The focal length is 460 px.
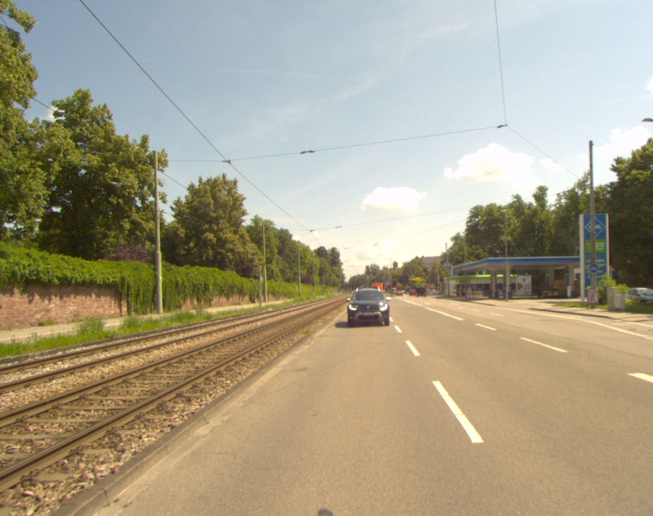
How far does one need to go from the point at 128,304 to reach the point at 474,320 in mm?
19495

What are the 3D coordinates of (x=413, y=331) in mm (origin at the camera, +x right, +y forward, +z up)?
(3415, 17109, -2847)

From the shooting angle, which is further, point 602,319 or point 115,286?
point 115,286

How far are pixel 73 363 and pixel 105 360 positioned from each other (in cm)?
73

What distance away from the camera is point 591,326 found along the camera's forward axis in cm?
1829

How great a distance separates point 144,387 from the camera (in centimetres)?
897

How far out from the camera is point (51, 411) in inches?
272

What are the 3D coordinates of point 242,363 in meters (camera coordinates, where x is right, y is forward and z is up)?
(-1.92, 11.07, -2.56)

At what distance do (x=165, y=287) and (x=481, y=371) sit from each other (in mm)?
27416

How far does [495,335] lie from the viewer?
14.7m

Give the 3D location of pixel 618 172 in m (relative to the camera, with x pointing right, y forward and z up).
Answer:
(30.93, 45.92, 8.96)

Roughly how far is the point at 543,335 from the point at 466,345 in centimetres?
374

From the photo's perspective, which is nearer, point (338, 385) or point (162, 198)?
point (338, 385)

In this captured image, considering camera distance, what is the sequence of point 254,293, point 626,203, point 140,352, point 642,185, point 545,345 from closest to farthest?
point 545,345
point 140,352
point 642,185
point 626,203
point 254,293

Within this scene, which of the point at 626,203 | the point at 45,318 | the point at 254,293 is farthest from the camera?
the point at 254,293

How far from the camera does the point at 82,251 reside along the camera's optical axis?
30625 mm

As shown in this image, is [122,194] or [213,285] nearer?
[122,194]

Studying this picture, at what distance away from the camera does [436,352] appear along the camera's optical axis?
1127cm

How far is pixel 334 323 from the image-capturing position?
23.2 meters

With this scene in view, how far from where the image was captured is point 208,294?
4019 cm

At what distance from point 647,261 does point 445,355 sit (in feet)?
130

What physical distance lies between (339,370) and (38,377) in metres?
6.55

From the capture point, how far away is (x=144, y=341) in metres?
16.1
